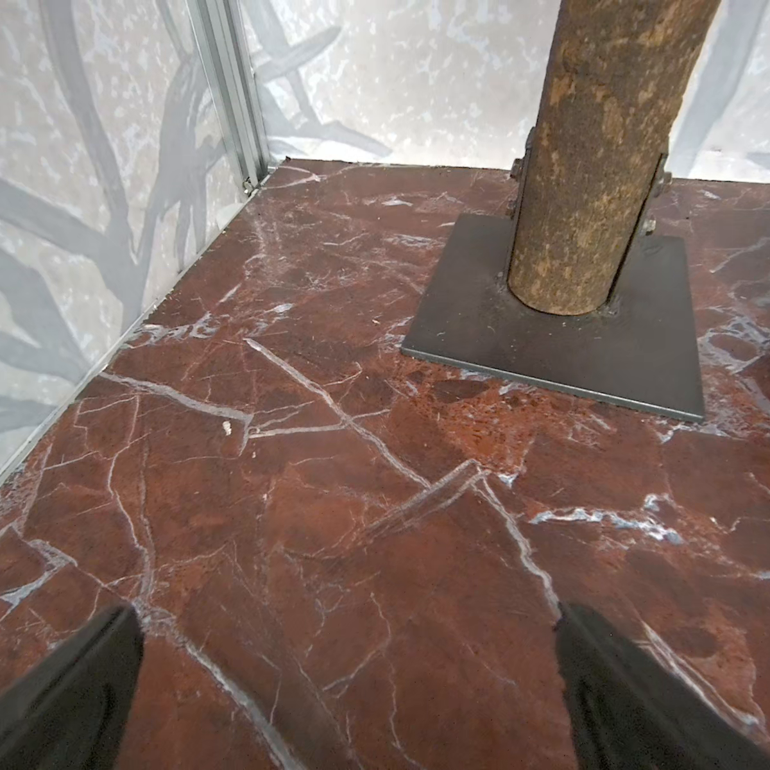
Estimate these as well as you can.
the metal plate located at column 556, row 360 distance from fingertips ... 182 millimeters.
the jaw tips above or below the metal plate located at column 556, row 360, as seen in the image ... Below.
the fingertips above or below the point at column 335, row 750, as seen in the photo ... Above.
